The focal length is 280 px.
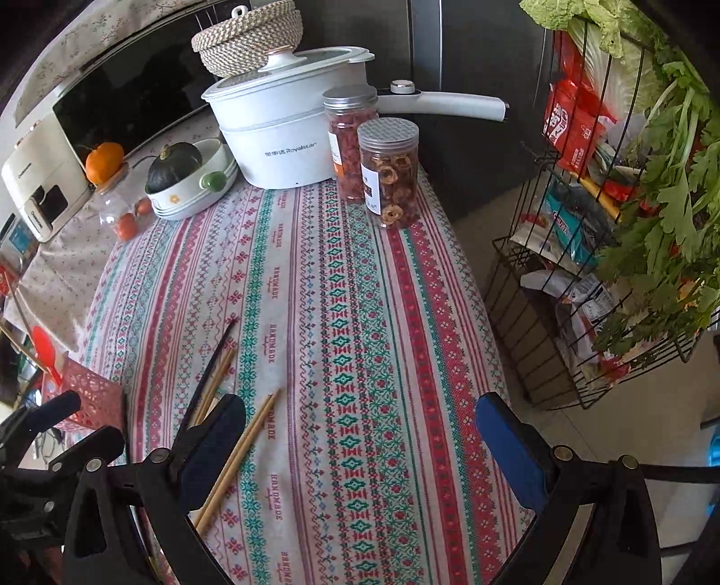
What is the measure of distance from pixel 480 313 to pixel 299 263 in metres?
0.195

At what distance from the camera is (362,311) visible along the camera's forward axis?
259 mm

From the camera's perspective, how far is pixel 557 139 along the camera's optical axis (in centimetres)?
19.3

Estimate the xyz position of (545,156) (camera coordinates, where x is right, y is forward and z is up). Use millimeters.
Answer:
(204, 220, 178)

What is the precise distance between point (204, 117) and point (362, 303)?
57.6cm

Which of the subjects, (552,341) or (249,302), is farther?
(552,341)

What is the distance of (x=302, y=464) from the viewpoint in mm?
197

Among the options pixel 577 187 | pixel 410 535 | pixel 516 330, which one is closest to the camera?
pixel 410 535

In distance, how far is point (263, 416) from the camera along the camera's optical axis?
215mm

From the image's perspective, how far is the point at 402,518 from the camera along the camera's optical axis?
0.542 feet

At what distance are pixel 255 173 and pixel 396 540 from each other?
0.441 meters

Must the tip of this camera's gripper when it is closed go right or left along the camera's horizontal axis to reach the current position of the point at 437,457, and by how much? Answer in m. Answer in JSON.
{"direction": "right", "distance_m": 0.056}

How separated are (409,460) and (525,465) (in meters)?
0.140

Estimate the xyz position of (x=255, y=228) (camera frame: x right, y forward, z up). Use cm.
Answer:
(-13.8, 32.9, 11.4)

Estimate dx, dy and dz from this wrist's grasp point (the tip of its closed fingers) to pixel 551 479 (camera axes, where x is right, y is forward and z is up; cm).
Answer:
(5.2, -7.5, -0.9)

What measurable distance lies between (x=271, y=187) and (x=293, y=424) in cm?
31.0

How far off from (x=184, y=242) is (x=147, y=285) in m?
0.083

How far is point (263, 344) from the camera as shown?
0.828 ft

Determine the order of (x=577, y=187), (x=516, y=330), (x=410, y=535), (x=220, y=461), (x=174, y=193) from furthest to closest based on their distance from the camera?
(x=516, y=330), (x=174, y=193), (x=577, y=187), (x=410, y=535), (x=220, y=461)

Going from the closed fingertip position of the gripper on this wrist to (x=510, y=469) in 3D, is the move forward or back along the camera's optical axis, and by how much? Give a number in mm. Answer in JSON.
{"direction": "back", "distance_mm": 55}

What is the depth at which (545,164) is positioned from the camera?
0.723 ft

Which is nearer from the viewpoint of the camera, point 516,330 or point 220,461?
point 220,461

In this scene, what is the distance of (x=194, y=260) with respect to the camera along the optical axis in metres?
0.318

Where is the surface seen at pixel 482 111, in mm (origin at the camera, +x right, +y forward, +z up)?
(174, 291, 296)

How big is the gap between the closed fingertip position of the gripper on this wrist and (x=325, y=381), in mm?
107

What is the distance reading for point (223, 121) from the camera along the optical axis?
0.846ft
